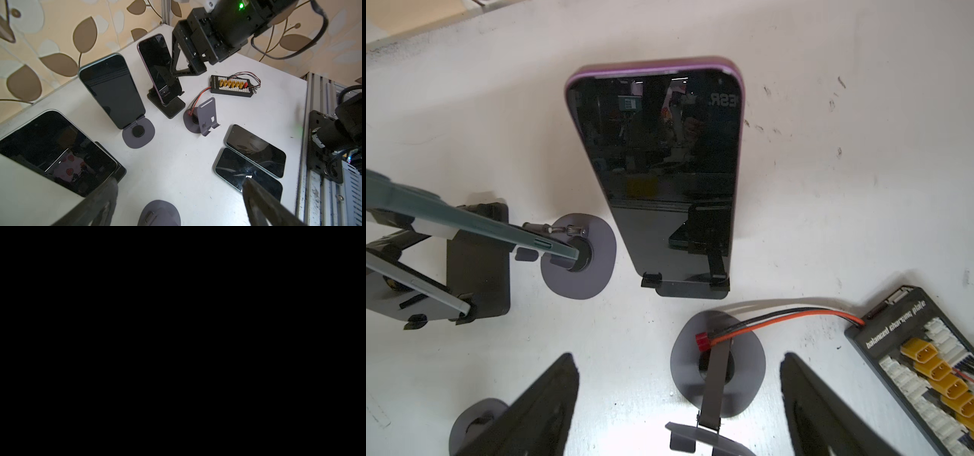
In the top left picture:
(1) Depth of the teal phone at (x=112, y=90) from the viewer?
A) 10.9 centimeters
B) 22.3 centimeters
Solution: B
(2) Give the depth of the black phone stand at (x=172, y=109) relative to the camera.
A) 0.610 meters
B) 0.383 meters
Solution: B
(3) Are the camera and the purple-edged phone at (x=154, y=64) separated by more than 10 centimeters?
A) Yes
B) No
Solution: A
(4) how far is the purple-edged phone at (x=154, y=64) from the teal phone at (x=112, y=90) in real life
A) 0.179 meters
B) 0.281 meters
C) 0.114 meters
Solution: C
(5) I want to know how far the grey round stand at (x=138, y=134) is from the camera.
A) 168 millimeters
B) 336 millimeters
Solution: B
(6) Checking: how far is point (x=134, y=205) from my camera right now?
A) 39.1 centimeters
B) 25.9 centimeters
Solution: B
